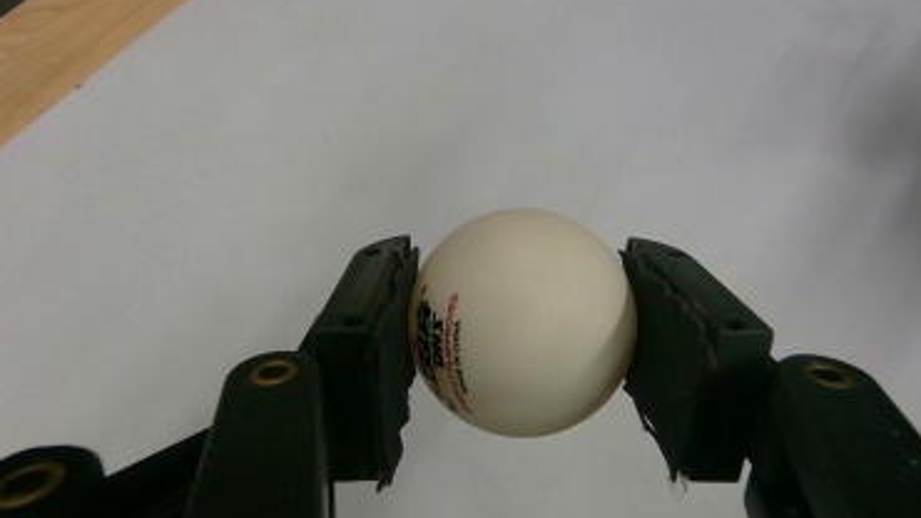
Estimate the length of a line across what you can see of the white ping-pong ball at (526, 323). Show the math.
Real span ~ 3.2 cm
Opposite edges: (416, 323), (635, 323)
Span in pixels = 635 - 416 = 219 px
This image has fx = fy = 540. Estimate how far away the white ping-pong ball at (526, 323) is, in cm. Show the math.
Distance = focal length * real span / span in pixels = 540 * 3.2 / 219 = 7.9 cm
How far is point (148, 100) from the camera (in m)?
0.280
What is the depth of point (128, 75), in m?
0.285
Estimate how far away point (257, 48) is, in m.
0.294
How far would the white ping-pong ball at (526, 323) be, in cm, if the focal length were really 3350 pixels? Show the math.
Distance = focal length * real span / span in pixels = 3350 * 3.2 / 219 = 48.9 cm
